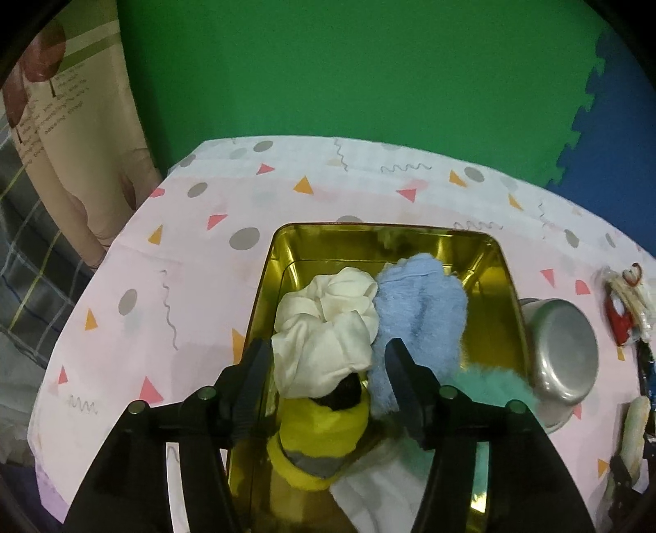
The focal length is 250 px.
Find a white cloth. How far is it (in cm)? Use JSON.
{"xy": [308, 348], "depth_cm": 13.1}
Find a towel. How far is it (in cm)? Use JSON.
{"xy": [420, 304], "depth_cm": 15.8}
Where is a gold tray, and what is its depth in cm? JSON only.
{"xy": [304, 250], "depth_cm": 20.3}
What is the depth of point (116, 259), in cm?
24.9
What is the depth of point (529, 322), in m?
0.15
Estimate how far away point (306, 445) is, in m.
0.11
